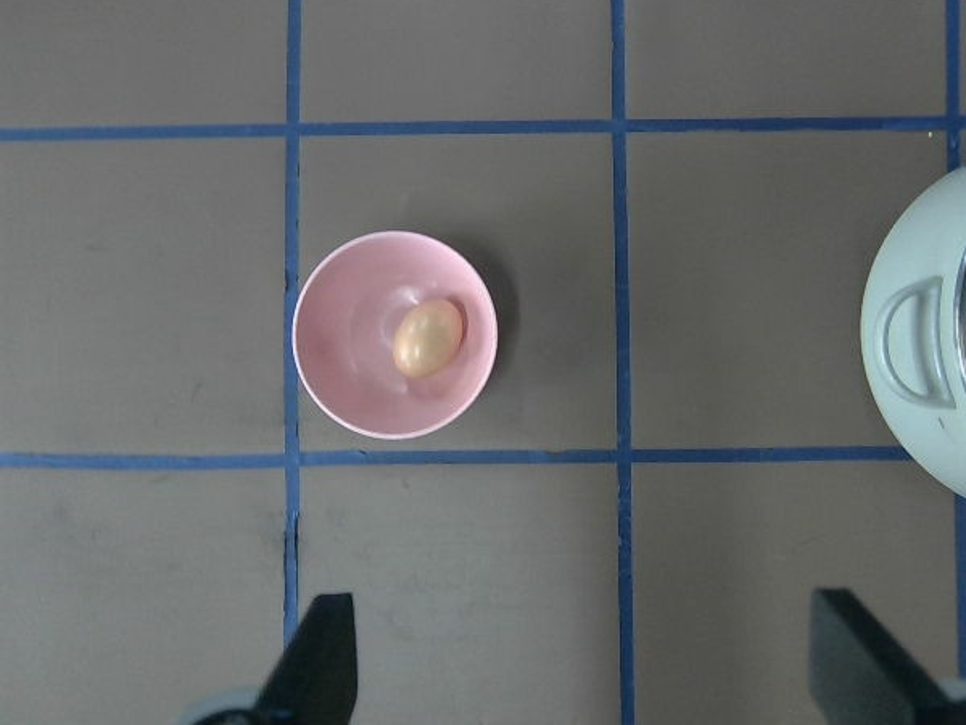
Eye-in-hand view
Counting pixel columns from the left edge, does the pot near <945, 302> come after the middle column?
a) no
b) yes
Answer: b)
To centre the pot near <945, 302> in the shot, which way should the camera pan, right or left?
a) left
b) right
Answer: b)
